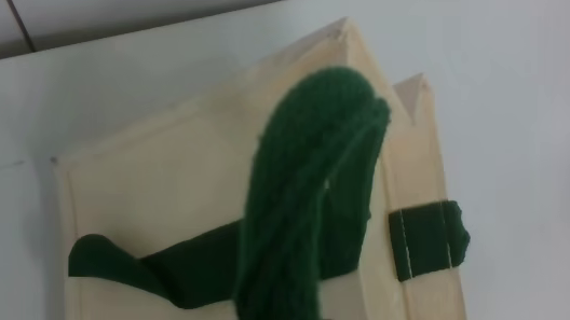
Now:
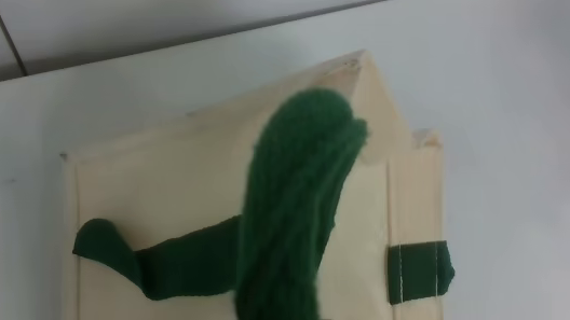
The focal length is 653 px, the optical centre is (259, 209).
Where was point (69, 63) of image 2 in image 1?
[78, 39]
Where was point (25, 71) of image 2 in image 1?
[32, 47]
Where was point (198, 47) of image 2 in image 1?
[212, 23]
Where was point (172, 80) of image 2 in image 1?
[185, 57]
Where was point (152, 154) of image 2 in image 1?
[164, 136]
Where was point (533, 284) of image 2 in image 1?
[563, 275]
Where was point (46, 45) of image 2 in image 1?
[54, 20]
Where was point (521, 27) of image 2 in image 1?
[555, 1]
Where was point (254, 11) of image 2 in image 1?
out of view
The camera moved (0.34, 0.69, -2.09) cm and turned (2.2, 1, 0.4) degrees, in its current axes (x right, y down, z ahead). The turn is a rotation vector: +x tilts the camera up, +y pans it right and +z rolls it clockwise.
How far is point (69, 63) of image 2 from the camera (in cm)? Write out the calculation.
Same point in image 1: (78, 39)
Lens distortion: small
With the camera's turn undone = (78, 39) rotated by (-2.2, -1, -0.4) degrees = (66, 66)
Disparity in x = 66 - 69 = -3 px, too small to triangulate
Estimated depth ≈ 54.0 cm
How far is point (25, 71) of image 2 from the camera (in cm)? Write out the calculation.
Same point in image 1: (32, 47)
Lens distortion: small
With the camera's turn undone = (32, 47) rotated by (-2.2, -1, -0.4) degrees = (20, 74)
Disparity in x = 20 - 25 = -5 px, too small to triangulate
Estimated depth ≈ 53.5 cm
